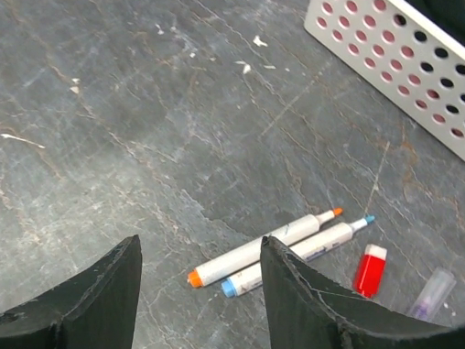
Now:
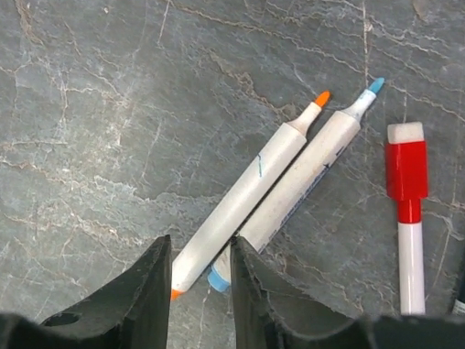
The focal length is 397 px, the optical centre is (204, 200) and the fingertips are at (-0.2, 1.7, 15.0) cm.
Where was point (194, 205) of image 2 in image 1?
[234, 235]
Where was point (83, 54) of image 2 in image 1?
[214, 121]
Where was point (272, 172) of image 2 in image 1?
[291, 238]
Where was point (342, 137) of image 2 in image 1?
[340, 237]
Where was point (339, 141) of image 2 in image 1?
[337, 238]
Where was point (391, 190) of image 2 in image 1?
[354, 284]
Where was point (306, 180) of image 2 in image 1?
[309, 251]
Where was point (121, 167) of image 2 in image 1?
[201, 192]
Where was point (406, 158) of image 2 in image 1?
[371, 268]
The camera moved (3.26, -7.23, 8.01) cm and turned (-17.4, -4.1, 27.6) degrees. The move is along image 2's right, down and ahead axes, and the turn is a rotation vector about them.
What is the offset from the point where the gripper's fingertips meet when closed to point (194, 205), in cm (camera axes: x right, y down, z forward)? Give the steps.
Same point in image 1: (234, 235)
Lens distortion: small
With the camera's turn undone = (234, 235) rotated by (17.4, 4.1, -27.6) degrees = (247, 92)
Shift in y = 92 - 205 = -113 px
Pixels from centre = 92 - 200 = -108 px
Depth = (focal length · move down - pixels from centre · move ahead) / shift = (397 · (-7.23) - (-108) · 8.01) / (-113) = (-2870.31 - (-865.08)) / (-113) = -2005.23 / (-113) = 17.7 cm
Right of the camera = (x - centre x) · depth / focal length = (194 - 204) · 17.7 / 397 = -0.4 cm
Down from the camera = (y - centre y) · depth / focal length = (205 - 200) · 17.7 / 397 = 0.2 cm
Offset = (right, down, depth) - fingertips = (-0.4, 0.2, 17.7) - (-0.2, 1.7, 15.0) = (-0.2, -1.5, 2.7) cm
Between the fingers? no
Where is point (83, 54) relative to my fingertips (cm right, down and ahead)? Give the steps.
Same point in image 1: (214, 121)
Lens distortion: small
With the camera's turn undone = (214, 121) rotated by (17.4, 4.1, -27.6) degrees = (171, -14)
Shift in x = 171 - 83 = 88 px
Pixels from centre = 171 - 204 = -33 px
Depth = (focal length · move right - pixels from centre · move ahead) / shift = (397 · 3.26 - (-33) · 8.01) / 88 = (1294.22 - (-264.33)) / 88 = 1558.55 / 88 = 17.7 cm
Right of the camera = (x - centre x) · depth / focal length = (83 - 204) · 17.7 / 397 = -5.4 cm
Down from the camera = (y - centre y) · depth / focal length = (54 - 200) · 17.7 / 397 = -6.5 cm
Offset = (right, down, depth) - fingertips = (-5.4, -6.5, 17.7) - (-0.2, 1.7, 15.0) = (-5.2, -8.2, 2.7) cm
Between the fingers? no
